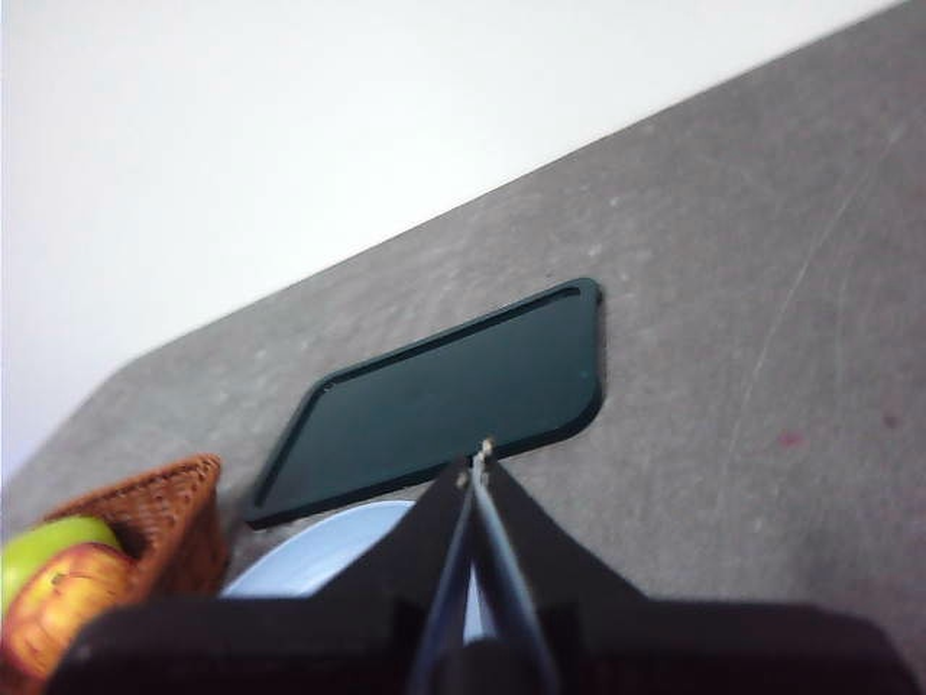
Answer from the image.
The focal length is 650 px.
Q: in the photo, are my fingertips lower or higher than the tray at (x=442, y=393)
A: Lower
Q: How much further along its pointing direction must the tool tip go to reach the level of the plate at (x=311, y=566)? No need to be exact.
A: ~18 centimeters
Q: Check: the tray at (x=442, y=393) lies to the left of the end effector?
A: Yes
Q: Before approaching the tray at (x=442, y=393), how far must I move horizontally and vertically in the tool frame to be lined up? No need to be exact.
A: 2 centimeters left and 12 centimeters down
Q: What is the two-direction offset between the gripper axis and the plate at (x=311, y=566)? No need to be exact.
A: 9 centimeters left and 16 centimeters down
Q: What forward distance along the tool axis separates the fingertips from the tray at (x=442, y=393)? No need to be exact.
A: ~30 centimeters
